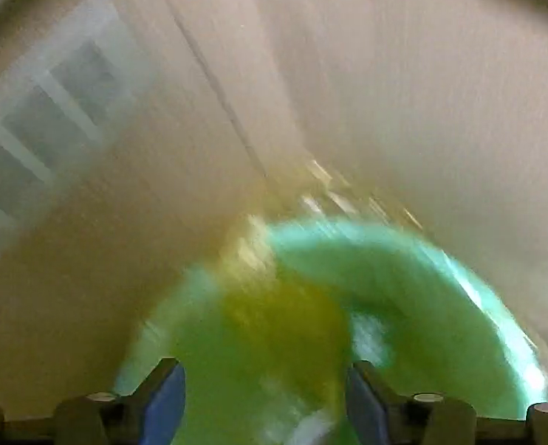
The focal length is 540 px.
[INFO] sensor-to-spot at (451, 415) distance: 3.6 inches
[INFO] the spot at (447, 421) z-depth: 3.5 inches
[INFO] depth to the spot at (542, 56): 7.9 inches
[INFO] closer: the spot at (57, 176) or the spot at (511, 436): the spot at (511, 436)
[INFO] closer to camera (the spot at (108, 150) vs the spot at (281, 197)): the spot at (108, 150)
